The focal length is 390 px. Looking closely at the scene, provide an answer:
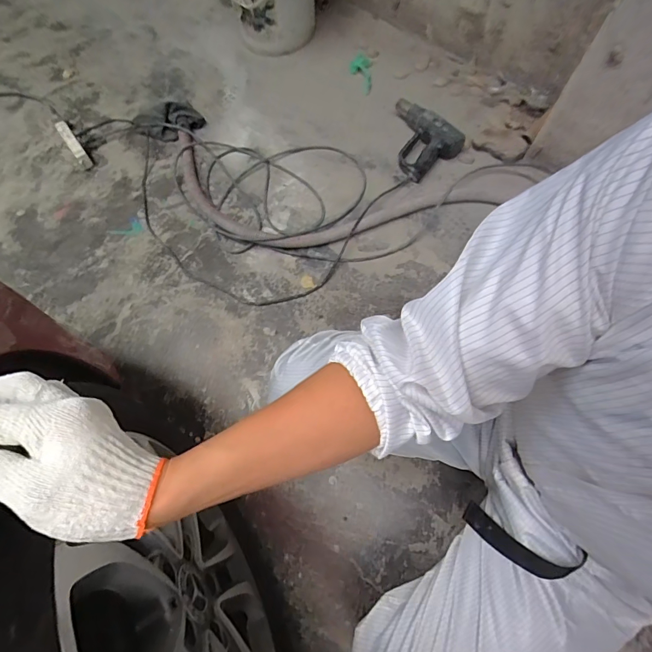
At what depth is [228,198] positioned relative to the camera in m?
1.09

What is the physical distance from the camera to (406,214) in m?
1.04

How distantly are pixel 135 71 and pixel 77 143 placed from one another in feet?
1.28

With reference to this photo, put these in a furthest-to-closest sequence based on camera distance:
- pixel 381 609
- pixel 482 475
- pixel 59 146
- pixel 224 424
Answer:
pixel 59 146 > pixel 224 424 > pixel 482 475 > pixel 381 609

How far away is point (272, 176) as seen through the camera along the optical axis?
1118mm

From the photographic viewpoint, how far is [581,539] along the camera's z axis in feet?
1.33

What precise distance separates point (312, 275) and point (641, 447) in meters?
0.81

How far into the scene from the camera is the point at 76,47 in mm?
1324

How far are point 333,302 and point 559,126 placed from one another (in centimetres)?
72.0

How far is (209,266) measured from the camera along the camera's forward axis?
40.25 inches

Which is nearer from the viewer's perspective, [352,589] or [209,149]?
[352,589]

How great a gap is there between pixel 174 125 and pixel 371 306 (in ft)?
2.59

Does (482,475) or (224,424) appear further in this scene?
(224,424)

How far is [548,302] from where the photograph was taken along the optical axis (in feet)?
0.82

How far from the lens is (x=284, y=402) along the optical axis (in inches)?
13.05

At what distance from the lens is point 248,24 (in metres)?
1.19

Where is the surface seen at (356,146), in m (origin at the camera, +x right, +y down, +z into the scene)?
(0.090, -0.532, 1.157)

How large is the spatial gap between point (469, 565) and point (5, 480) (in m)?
0.53

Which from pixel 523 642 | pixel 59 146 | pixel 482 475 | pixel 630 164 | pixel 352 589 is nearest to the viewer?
pixel 630 164

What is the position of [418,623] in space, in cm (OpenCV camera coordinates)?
(11.7, 37.8, 49.6)

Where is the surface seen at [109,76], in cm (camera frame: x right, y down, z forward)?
(-72.9, -84.0, 131.1)

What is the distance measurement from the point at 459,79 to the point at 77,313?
1.29m

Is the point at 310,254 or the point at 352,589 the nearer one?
the point at 352,589
